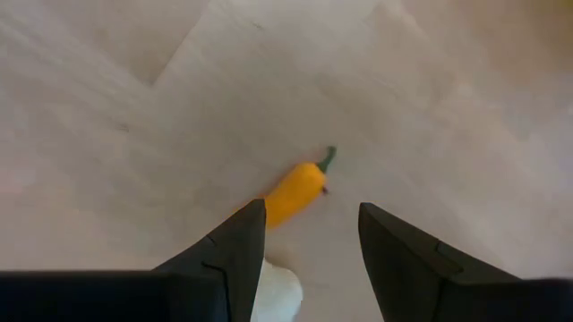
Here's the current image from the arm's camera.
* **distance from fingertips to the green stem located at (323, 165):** 4 centimeters
